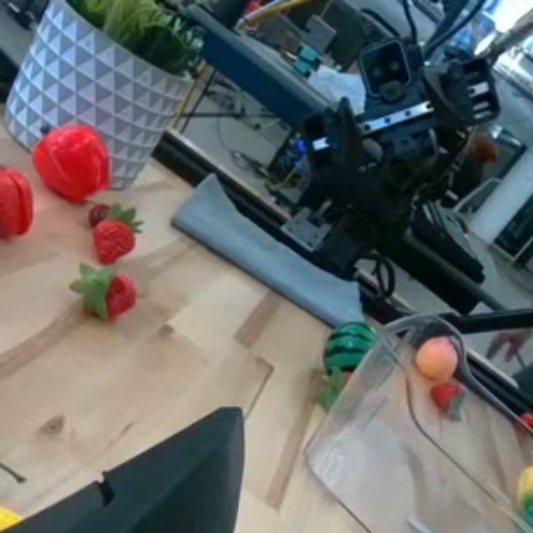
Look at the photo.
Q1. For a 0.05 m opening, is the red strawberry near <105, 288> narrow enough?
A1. Yes.

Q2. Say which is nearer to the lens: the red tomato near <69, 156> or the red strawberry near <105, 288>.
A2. The red strawberry.

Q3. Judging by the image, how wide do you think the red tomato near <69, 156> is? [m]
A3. ~0.049 m.

